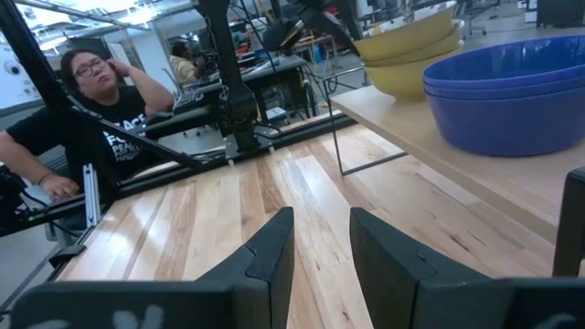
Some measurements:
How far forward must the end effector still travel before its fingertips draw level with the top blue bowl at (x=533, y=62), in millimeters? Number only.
163

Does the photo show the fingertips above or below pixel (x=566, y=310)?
above

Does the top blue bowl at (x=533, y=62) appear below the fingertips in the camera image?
no

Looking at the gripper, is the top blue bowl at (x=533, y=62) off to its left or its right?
right

